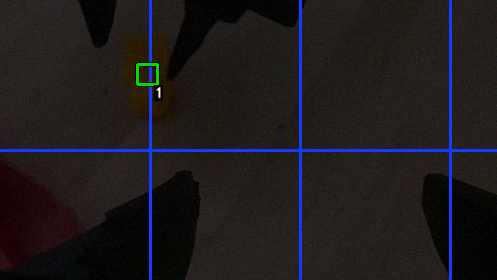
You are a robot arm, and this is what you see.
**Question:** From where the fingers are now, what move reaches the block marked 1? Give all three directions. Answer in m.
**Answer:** left: 0.101m, up: 0.001m, forward: 0.169m

